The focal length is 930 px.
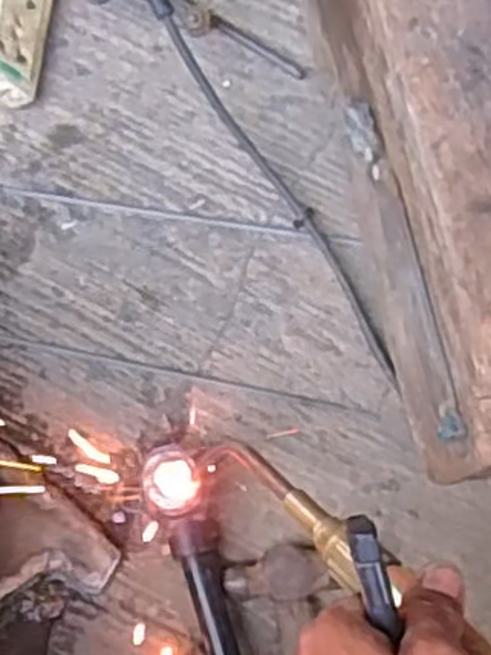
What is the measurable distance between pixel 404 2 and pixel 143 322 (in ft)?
0.803

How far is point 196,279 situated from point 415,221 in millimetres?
168

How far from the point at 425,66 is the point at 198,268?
203 millimetres

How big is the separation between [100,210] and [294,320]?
0.151 metres

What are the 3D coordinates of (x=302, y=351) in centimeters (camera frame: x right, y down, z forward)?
(3.7, 1.7, 61.8)

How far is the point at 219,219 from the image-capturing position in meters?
0.645

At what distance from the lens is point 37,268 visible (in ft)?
2.055

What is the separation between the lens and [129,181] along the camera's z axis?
2.138 feet

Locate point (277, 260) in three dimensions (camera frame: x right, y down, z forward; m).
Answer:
(0.021, -0.043, 0.637)

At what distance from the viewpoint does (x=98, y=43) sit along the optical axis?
0.682 m

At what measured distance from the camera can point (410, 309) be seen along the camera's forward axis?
55.0 cm

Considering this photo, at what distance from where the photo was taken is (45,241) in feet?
2.077

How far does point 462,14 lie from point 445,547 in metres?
0.308

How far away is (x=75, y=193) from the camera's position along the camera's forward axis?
645 mm

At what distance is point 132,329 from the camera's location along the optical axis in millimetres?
617

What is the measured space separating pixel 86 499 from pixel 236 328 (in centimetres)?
14.9

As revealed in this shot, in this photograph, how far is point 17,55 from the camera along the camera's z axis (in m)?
0.640

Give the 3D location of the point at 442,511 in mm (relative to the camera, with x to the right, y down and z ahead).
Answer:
(126, 118, 590)
